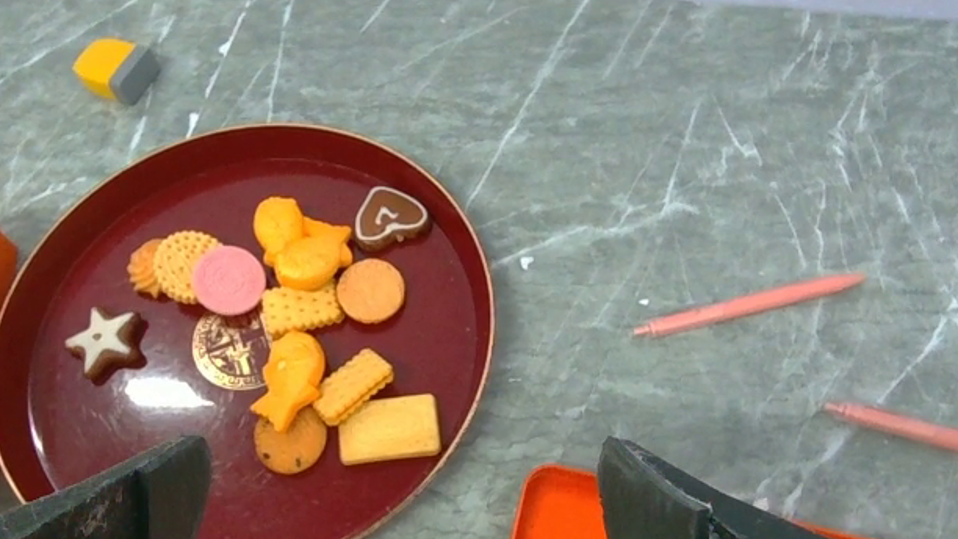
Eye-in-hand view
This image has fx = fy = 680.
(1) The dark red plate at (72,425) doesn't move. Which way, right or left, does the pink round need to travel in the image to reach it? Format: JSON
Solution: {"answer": "left"}
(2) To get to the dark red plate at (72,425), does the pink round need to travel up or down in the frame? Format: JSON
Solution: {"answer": "down"}
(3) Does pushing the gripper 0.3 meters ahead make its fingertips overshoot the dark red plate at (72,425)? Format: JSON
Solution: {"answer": true}
